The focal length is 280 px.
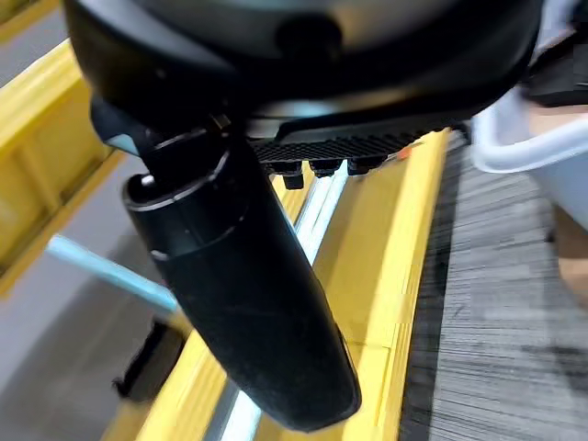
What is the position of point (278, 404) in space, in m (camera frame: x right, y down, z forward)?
(-0.004, 0.056, 0.089)

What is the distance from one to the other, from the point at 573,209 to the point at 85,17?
21.21 inches

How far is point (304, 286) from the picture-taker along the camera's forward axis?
0.254 ft

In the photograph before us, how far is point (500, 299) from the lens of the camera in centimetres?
70.8

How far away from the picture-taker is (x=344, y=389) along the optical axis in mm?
93

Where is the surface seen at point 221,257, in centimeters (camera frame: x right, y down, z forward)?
(-1.6, 0.7, 6.4)

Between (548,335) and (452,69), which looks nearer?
(452,69)

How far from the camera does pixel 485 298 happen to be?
74.0 centimetres

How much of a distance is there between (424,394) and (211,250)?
2.871ft

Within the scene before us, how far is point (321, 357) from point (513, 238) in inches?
35.97

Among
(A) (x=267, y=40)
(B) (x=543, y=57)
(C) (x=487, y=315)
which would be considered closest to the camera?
(A) (x=267, y=40)

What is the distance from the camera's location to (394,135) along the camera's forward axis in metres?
0.066

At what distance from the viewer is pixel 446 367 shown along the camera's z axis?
2.364ft

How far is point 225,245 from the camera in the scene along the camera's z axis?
0.063m

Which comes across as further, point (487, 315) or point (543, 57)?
point (487, 315)

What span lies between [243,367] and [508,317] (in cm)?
82.2

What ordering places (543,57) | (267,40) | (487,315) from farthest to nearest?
(487,315) → (543,57) → (267,40)

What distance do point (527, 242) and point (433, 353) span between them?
15.39 inches

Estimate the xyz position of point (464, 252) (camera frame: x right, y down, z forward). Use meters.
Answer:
(0.541, 0.072, 0.867)

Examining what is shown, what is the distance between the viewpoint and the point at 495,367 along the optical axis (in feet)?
2.093

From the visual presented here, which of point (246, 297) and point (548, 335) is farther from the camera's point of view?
point (548, 335)

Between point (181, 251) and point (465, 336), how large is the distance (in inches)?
34.20

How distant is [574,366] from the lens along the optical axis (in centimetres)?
52.8
